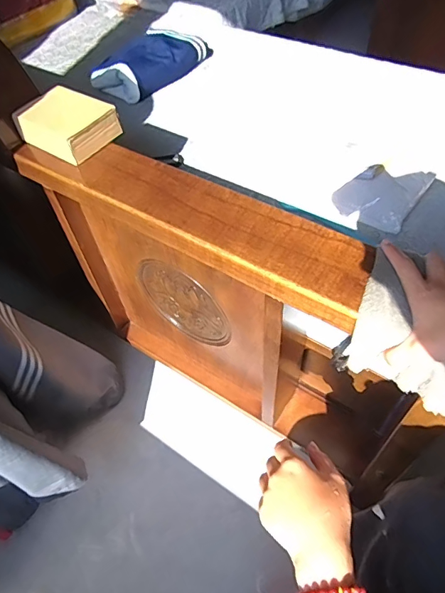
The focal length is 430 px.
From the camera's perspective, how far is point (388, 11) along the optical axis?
1177mm

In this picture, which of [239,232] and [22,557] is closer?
[239,232]

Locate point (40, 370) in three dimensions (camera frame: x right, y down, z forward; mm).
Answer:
(-302, 123, 714)

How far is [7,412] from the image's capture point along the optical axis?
2.287ft

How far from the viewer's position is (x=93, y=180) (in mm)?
580

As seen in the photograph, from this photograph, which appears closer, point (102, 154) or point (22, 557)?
point (102, 154)

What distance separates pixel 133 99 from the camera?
97.2 cm

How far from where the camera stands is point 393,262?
1.463 ft

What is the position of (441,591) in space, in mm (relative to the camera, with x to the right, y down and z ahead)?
(197, 265, 388)

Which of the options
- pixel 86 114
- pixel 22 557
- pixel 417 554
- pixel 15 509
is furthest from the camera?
pixel 22 557

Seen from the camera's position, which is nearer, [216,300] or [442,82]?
[216,300]

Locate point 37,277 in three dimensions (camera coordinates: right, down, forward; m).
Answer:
(-0.471, -0.048, 1.094)

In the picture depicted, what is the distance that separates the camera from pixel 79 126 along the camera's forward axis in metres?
0.590

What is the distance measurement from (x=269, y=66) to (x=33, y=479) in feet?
3.592

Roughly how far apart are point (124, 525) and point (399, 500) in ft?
1.967

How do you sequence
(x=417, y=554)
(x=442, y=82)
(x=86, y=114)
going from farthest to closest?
(x=442, y=82), (x=86, y=114), (x=417, y=554)

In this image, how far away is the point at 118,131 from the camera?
62.5 centimetres

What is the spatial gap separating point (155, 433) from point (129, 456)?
72 millimetres

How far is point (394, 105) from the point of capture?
1076 millimetres

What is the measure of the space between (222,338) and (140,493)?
38.0cm

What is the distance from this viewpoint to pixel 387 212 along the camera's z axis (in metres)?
0.688

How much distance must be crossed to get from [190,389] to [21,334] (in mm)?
420

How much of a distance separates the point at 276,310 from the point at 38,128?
1.364 ft
